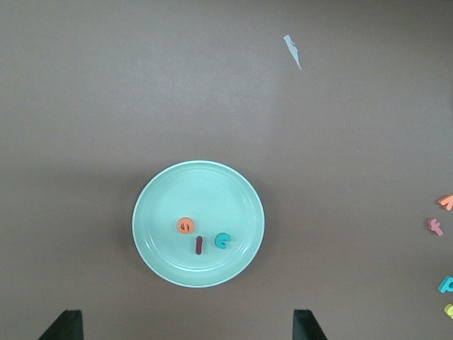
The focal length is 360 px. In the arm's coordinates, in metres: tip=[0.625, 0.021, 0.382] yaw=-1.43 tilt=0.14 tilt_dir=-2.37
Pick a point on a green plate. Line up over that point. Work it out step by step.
Green plate: pixel (190, 183)
Where the gripper would land: (184, 175)
Offset right in the image ≈ 0.010 m
Offset up in the image ≈ -0.014 m
Image right, in the arm's axes = (cos(yaw), sin(yaw)) = (cos(-1.43), sin(-1.43)) = (0.140, -0.990)
Image up, in the arm's axes = (-sin(yaw), cos(yaw)) = (0.990, 0.140)
Move = offset right · image right + offset up · image up = 0.010 · (0.140, -0.990) + (-0.014) · (0.990, 0.140) = (-0.012, -0.012) m
Target = tip + move = (0.625, 0.021) + (-0.012, -0.012) = (0.613, 0.009) m
Distance to move = √((-0.012)² + (-0.012)²) = 0.017 m
Lined up already (within 0.02 m)? 0.017 < 0.02, so yes
